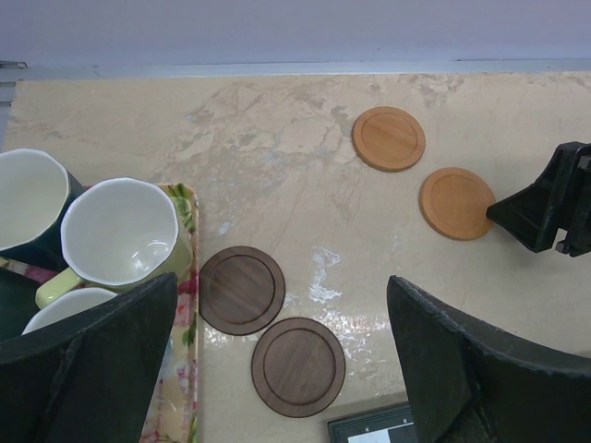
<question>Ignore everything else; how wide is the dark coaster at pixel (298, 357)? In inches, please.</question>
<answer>3.5</answer>
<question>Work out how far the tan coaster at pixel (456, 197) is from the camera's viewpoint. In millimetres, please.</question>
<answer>416</answer>
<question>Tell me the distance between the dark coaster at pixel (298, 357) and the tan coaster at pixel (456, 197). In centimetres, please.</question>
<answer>25.2</answer>
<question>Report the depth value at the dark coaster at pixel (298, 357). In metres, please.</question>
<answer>0.344</answer>
